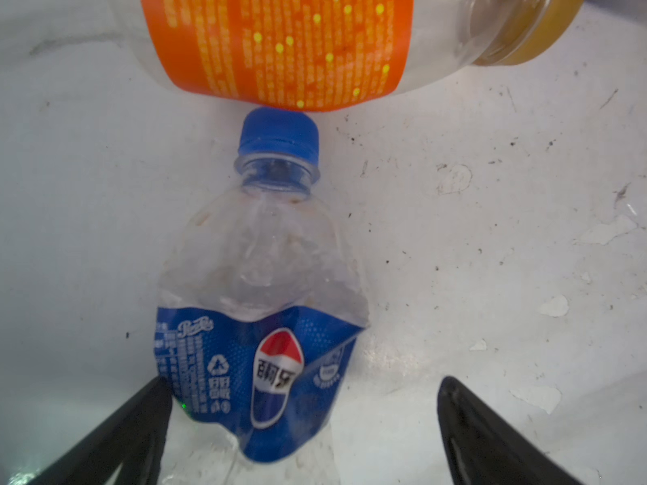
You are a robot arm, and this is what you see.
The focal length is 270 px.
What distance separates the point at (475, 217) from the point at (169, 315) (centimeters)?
They're about 14.1 cm apart.
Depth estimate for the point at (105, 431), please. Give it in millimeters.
The point at (105, 431) sits about 66 mm away.
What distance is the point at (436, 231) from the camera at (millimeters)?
The point at (436, 231) sits about 138 mm away.
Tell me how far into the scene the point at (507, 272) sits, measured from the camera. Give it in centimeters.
Around 14.6 cm.
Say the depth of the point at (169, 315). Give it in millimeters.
I'd estimate 86 mm.
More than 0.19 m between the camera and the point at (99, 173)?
No
